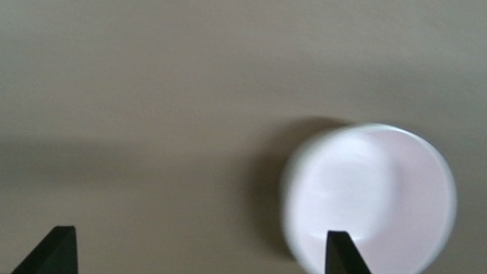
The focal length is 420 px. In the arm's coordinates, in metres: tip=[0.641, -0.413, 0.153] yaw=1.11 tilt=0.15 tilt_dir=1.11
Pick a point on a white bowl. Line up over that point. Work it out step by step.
White bowl: at (371, 181)
Spot straight below the gripper: (183, 162)
Offset right in the image ≈ 0.139 m
Offset up in the image ≈ -0.018 m
Image right, in the arm's axes = (cos(yaw), sin(yaw)) = (cos(1.11), sin(1.11)) = (0.445, 0.896)
Image up, in the arm's axes = (-sin(yaw), cos(yaw)) = (-0.896, 0.445)
Move = offset right * image right + offset up * image up = 0.139 * (0.445, 0.896) + (-0.018) * (-0.896, 0.445) = (0.078, 0.117) m
Goal = tip + move = (0.641, -0.413) + (0.078, 0.117) = (0.719, -0.296) m
Length of the move = sqrt(0.078^2 + 0.117^2) = 0.141 m
Lined up to begin with (within 0.02 m)? 0.141 >= 0.02, so no
